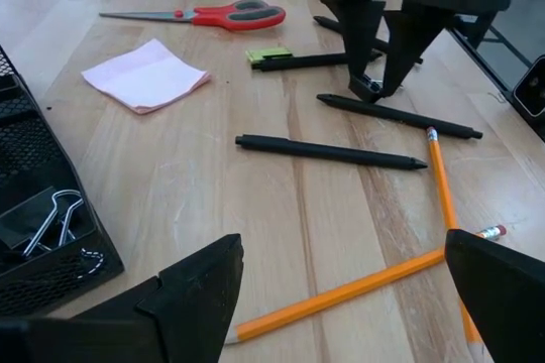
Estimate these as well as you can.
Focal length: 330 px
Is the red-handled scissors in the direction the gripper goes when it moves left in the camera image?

Yes

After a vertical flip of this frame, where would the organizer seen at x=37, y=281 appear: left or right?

Left

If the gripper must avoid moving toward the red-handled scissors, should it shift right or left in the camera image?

Right

